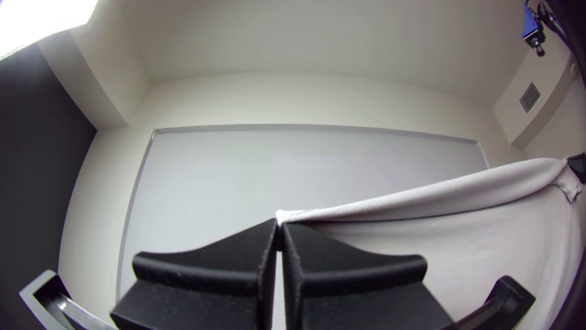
Input: Measure the straight-line distance from point (370, 107) to point (180, 181).
A) 42.6 cm B) 21.0 cm C) 10.3 cm D) 86.8 cm
Output: D
Input: Measure the straight-line distance from point (368, 165) to point (260, 151).
A) 40.8 cm B) 24.3 cm
Output: A
Input: Measure the straight-line distance from point (409, 81) to point (126, 36).
A) 153.9 cm B) 244.5 cm
Output: A
Input: Please tell me the depth of point (370, 107) as seen from the camera.
A) 47.2 cm B) 288.7 cm C) 86.4 cm D) 157.9 cm
Output: C
Input: What distance is point (180, 181) from the camera at?
A) 700.7 cm B) 76.9 cm C) 335.5 cm D) 160.7 cm
Output: B
Input: Can you tell me whether point (260, 151) or point (409, 81) is closer to the camera?
A) point (260, 151) B) point (409, 81)
Output: A
